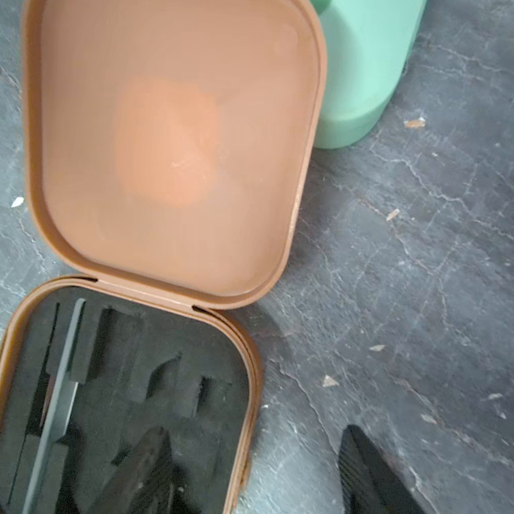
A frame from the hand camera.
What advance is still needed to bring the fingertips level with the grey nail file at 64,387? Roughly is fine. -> 4 centimetres
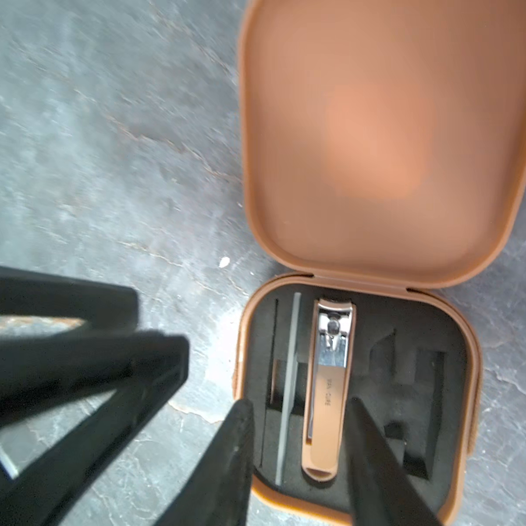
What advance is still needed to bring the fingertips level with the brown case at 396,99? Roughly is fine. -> 7 centimetres
